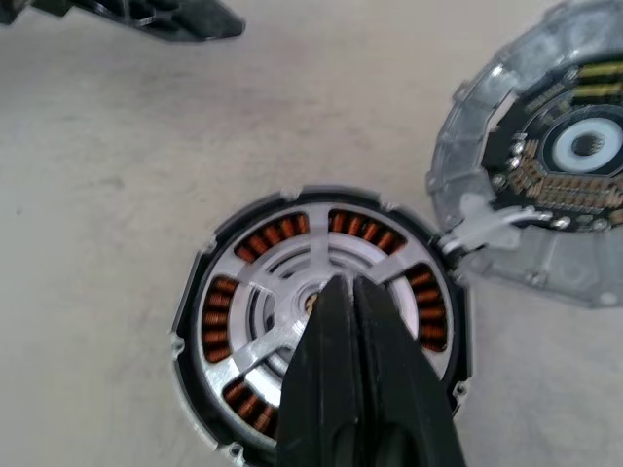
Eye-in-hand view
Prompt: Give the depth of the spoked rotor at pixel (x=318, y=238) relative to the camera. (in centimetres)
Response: It's about 12.9cm away.

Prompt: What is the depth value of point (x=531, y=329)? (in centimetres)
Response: Around 13.2cm.

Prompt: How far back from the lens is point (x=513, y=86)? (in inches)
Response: 4.7in.

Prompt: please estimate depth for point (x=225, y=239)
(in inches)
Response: The camera is 5.1in from point (x=225, y=239).

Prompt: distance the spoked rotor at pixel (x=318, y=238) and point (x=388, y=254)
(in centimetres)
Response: About 2.4cm apart.

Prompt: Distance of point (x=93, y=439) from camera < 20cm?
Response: yep

